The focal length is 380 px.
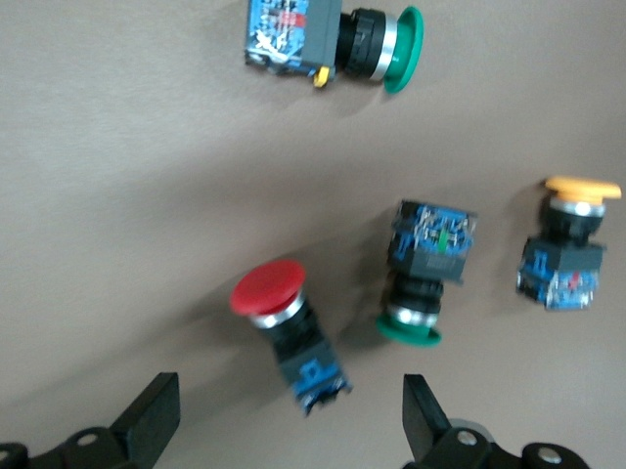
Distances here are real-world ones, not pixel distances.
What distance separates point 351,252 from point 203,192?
0.292 feet

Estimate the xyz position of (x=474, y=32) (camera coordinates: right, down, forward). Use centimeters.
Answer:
(8.8, -11.5, 20.9)

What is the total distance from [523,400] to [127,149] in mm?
314

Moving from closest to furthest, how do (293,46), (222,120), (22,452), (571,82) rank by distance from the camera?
(22,452) → (293,46) → (222,120) → (571,82)

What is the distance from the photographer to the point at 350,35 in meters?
0.17

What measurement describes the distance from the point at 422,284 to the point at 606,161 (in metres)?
0.16

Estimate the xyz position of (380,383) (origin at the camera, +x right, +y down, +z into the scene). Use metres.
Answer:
(0.043, 0.095, 0.248)

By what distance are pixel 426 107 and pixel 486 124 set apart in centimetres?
4.1

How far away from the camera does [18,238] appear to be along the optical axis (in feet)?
0.58

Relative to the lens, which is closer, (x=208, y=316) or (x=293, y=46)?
(x=293, y=46)

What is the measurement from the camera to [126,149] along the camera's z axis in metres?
0.18

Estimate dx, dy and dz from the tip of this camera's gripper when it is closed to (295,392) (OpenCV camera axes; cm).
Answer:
(0.0, 1.7, 3.2)

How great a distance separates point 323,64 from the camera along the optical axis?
172mm

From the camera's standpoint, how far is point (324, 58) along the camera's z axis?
0.561 feet

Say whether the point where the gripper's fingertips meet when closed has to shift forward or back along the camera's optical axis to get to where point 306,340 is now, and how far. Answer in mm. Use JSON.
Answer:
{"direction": "forward", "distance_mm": 30}

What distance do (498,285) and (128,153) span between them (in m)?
0.24

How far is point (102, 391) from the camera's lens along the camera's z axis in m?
0.20

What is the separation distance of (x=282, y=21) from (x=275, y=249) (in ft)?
0.36

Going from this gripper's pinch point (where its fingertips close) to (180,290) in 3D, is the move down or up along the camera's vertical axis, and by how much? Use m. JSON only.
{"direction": "up", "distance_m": 0.034}

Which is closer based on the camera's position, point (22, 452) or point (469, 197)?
point (22, 452)

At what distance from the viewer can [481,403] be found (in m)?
0.27

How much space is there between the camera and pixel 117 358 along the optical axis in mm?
202

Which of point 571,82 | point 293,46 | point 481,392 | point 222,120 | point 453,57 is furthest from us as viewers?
point 481,392

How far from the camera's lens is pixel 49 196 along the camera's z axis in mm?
177

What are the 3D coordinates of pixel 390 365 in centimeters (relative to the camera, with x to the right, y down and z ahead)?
(4.9, 8.3, 24.7)

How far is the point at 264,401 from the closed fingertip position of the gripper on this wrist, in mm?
78

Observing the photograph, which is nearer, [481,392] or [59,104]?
[59,104]
